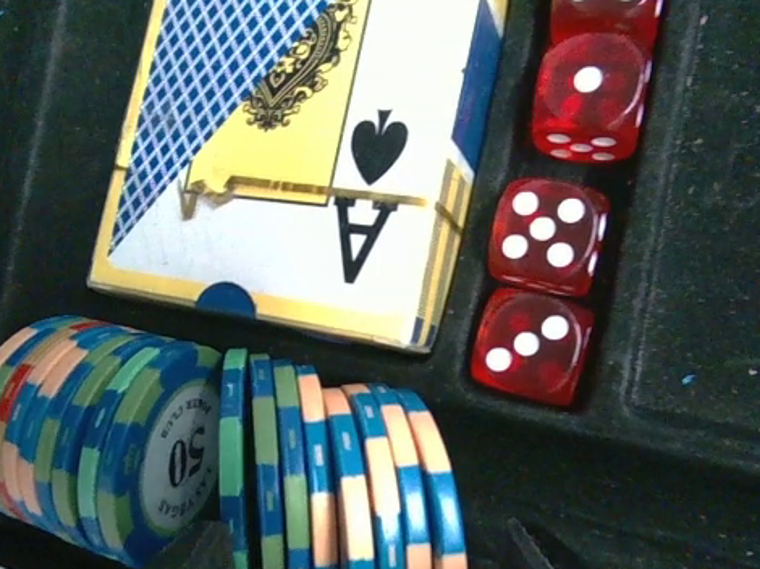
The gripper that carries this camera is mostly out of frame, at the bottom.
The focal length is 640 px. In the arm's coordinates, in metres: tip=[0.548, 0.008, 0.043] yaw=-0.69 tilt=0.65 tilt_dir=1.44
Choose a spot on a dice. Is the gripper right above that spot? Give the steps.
Dice: at (592, 78)
Spot straight below the gripper: (364, 561)
Gap right in the image ≈ 0.035 m
Gap up in the image ≈ 0.073 m
Image right, in the arm's axes = (cos(yaw), sin(yaw)) = (cos(-0.69), sin(-0.69)) = (0.771, -0.637)
Image up, in the arm's axes = (-sin(yaw), cos(yaw)) = (0.637, 0.771)
Move = gap right × image right + gap up × image up = 0.035 × (0.771, -0.637) + 0.073 × (0.637, 0.771) = (0.073, 0.034) m
Target = tip + move = (0.548, 0.008) + (0.073, 0.034) = (0.621, 0.042) m
Length of the move = √(0.073² + 0.034²) = 0.081 m
Lined up (within 0.02 m)? 0.081 ≥ 0.02, so no
